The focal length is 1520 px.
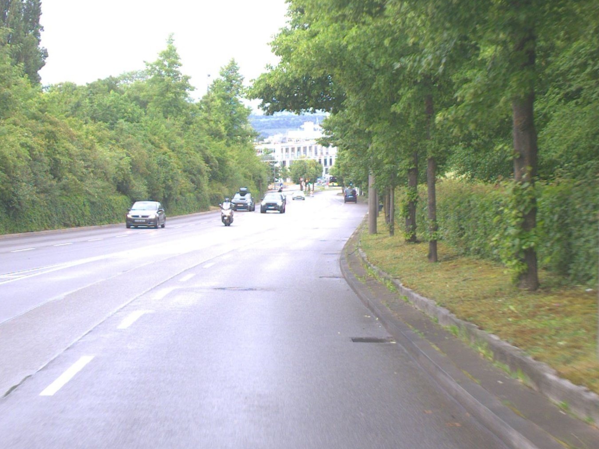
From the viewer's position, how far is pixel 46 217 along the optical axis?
6462cm

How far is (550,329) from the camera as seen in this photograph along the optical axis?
1401 centimetres

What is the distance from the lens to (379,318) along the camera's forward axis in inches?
814

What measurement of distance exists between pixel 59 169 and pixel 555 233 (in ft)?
183

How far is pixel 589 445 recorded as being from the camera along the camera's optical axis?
28.6 feet

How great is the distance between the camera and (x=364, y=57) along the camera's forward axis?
2691 centimetres

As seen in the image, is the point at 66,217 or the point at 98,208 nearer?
the point at 66,217

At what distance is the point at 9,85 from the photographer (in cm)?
6544

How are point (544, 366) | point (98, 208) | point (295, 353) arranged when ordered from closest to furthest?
point (544, 366) < point (295, 353) < point (98, 208)

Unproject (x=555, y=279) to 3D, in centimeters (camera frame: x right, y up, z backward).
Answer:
(320, -68, -1909)

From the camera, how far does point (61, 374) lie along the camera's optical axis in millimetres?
13564

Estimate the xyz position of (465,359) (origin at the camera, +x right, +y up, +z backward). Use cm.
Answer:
(149, -120, -1369)

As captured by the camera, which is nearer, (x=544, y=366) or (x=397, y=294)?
(x=544, y=366)

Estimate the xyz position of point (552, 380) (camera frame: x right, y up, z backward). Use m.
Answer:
(1.80, -1.10, -10.87)

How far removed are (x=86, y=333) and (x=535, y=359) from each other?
7.07m

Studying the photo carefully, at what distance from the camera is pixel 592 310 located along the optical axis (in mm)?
15266

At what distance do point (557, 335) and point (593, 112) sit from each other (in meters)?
16.6

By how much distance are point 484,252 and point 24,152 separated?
1482 inches

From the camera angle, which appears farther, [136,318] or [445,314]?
[136,318]

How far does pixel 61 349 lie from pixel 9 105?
52746 millimetres

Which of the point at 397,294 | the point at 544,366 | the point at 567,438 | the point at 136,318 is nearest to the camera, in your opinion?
the point at 567,438

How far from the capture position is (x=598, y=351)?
12003mm

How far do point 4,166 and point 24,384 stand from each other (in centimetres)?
4575
